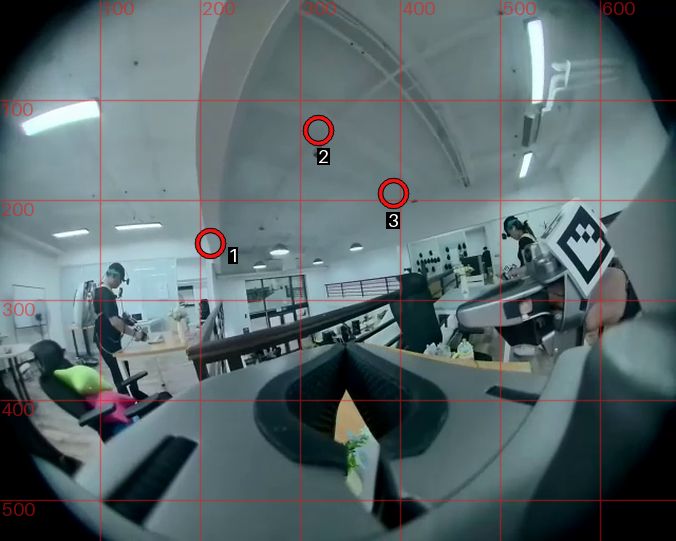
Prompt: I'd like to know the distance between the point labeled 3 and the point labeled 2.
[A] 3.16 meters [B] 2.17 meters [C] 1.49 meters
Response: A

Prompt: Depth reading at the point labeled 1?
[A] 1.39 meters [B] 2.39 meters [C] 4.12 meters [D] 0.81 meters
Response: B

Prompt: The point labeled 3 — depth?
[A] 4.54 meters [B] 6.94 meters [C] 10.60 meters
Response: A

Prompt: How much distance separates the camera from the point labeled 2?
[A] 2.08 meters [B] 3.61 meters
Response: A

